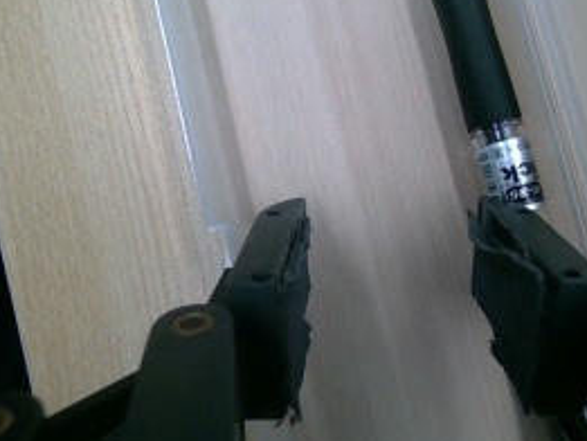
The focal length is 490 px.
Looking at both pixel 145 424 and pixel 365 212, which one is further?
pixel 365 212

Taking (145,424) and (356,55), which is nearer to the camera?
(145,424)

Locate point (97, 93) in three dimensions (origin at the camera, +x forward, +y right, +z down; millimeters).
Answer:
(119, -45, -30)

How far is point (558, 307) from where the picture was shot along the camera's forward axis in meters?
0.065

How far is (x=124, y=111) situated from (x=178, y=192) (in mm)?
23

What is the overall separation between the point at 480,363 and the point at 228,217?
0.066 m

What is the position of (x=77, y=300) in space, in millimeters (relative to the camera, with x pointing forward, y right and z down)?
(118, -49, 18)

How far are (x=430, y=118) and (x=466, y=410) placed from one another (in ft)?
0.220

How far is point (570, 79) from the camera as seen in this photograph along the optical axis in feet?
0.350

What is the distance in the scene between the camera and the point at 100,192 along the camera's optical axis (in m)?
0.118

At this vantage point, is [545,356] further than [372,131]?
No

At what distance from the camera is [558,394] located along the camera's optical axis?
70 millimetres

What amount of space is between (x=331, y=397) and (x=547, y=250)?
0.199 feet

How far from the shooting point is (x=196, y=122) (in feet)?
0.382

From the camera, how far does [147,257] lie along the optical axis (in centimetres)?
11.7

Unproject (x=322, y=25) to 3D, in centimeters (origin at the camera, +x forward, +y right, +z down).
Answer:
(11.4, 0.7, -4.6)

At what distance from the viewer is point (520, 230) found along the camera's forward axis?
0.256 feet

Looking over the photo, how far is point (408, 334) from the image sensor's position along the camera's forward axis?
109 mm

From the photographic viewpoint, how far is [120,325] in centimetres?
11.7

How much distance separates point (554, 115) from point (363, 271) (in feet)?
0.189

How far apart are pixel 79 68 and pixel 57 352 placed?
66 millimetres
